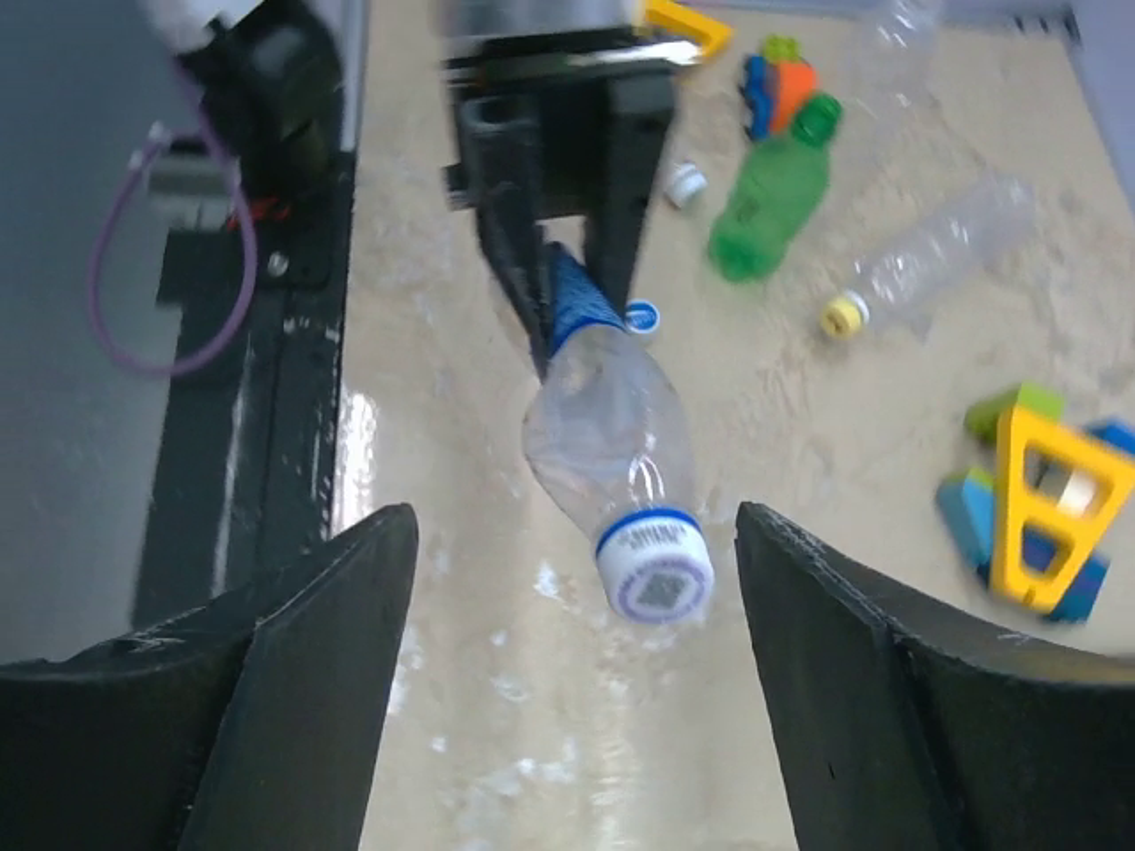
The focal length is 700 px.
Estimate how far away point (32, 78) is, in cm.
54.2
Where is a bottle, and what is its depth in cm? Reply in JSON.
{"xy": [609, 452], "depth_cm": 21.1}
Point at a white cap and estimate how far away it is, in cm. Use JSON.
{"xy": [651, 557], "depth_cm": 17.7}
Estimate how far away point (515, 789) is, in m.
0.413
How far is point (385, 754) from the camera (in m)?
0.411
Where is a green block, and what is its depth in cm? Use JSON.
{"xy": [1034, 398], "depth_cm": 47.8}
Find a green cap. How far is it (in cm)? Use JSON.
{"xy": [818, 119], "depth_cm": 42.3}
